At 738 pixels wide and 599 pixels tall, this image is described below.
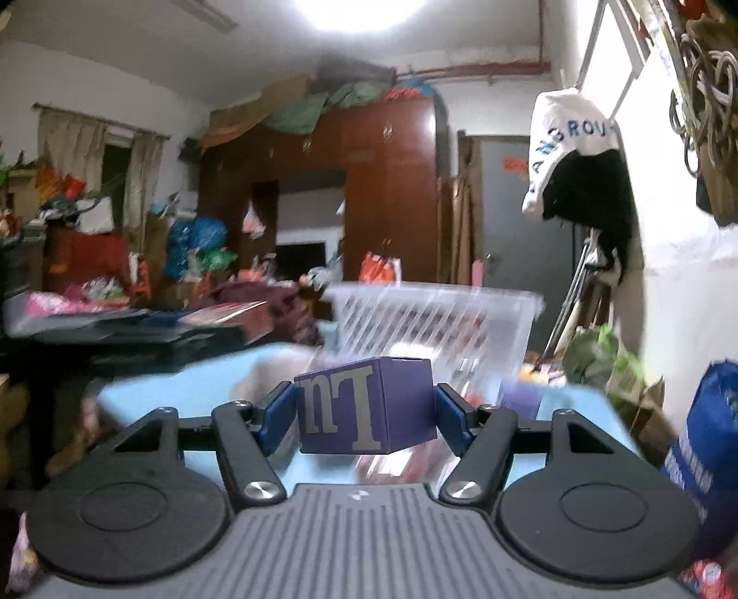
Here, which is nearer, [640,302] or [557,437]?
[557,437]

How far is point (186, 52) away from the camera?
2.549m

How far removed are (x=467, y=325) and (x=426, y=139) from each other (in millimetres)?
2493

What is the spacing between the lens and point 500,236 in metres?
2.589

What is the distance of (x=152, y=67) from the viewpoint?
2.636 metres

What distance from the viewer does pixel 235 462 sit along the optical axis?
0.215 ft

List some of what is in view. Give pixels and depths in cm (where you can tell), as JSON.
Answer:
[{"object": "clear slatted plastic basket", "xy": [433, 317]}, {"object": "purple lettered cube", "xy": [366, 405], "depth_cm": 11.3}, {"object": "blue tabletop", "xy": [185, 396], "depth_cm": 36.9}]

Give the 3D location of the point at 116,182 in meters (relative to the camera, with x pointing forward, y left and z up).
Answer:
(2.910, 2.784, 1.406)

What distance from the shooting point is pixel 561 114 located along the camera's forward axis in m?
1.080

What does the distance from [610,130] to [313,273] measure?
253.9 cm

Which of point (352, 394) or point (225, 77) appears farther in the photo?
point (225, 77)

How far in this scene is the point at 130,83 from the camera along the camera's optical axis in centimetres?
267.3

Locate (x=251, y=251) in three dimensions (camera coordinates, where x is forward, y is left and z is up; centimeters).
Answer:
(338.3, 116.7, 57.7)

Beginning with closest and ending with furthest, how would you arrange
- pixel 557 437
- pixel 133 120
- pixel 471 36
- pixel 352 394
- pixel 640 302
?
1. pixel 557 437
2. pixel 352 394
3. pixel 640 302
4. pixel 471 36
5. pixel 133 120

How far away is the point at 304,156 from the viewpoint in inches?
114.02

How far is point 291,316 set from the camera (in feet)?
4.013

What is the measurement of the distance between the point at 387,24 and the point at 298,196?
6.668 ft

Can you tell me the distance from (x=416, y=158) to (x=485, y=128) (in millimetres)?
891
